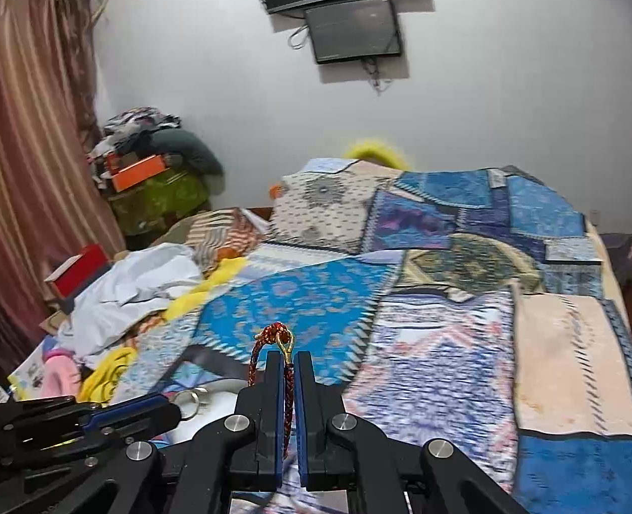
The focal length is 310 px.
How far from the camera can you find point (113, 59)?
1.472 m

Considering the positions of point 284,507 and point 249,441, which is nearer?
point 249,441

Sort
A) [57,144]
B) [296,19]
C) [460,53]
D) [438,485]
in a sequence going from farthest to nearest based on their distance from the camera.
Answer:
[57,144], [296,19], [460,53], [438,485]

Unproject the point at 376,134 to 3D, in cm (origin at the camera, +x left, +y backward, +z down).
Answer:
(-29.6, -139.2, -59.0)

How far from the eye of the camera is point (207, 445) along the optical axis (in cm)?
6.2

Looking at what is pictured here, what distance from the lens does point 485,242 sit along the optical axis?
1.581ft

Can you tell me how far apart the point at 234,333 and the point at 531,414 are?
333 millimetres

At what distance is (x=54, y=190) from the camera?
1.273m

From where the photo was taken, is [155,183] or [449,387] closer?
[449,387]

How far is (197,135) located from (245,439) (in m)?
1.901

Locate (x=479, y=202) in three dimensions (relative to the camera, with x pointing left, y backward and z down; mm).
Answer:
(-406, -687, -141)

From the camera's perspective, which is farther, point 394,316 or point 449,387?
point 394,316

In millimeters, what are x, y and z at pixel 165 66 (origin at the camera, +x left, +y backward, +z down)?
(857, -1449, -1182)

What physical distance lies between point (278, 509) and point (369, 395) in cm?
12.6

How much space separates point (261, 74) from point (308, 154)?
0.492 meters

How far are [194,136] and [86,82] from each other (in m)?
1.019

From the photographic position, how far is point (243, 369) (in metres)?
0.320

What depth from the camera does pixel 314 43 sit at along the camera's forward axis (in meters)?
1.152

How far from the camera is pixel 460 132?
1248 mm

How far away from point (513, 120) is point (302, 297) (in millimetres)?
1360

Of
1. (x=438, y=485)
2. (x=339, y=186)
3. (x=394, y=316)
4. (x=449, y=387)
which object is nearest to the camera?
(x=438, y=485)

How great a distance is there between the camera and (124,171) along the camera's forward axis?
130.4 cm

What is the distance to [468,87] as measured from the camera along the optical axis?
111.6 cm
